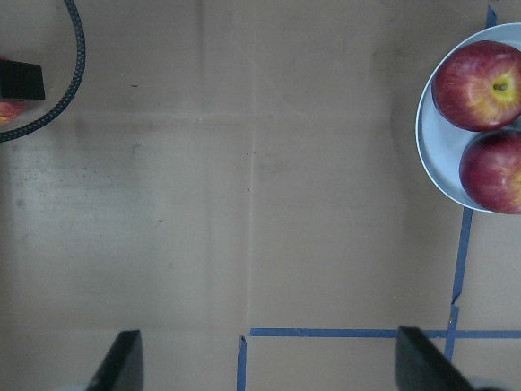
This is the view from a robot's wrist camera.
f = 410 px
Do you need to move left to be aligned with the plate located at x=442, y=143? no
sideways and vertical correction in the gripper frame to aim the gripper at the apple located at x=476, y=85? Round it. Shift 19 cm right and 13 cm up.
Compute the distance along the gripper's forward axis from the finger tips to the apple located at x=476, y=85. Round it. I'd say 20 cm.
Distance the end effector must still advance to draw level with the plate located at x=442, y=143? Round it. That'd be 27 cm.
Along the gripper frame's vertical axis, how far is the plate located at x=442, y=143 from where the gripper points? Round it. It's 8 cm up.
